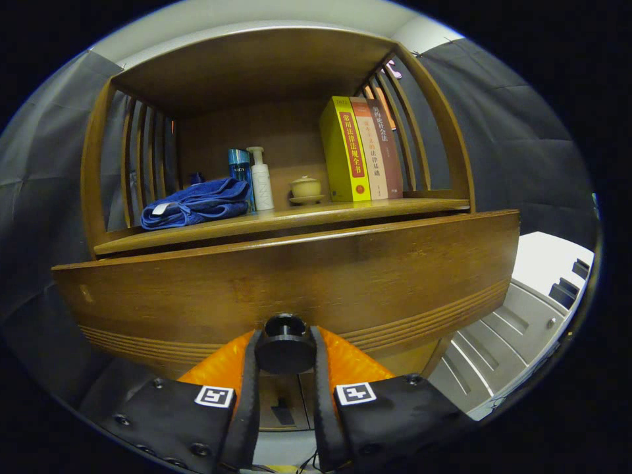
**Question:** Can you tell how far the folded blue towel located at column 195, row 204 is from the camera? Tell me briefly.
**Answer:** Close to 30.2 cm.

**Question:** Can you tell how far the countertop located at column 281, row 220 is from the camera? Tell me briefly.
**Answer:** Close to 22.8 cm.

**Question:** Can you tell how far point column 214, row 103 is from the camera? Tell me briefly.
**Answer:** Close to 45.5 cm.

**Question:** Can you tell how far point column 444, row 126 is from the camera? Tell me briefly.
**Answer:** Close to 25.0 cm.

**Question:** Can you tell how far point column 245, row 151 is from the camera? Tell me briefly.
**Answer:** Close to 48.5 cm.

